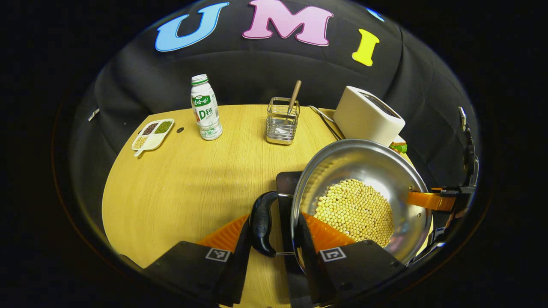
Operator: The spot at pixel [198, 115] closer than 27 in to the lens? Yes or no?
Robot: Yes.
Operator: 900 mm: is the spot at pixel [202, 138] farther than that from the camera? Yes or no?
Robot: No.
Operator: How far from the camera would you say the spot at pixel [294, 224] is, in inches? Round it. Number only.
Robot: 5
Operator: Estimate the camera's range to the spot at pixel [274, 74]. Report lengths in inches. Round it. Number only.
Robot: 19
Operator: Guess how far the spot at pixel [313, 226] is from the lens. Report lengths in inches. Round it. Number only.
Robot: 4
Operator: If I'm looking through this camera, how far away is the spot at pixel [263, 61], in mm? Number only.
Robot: 435
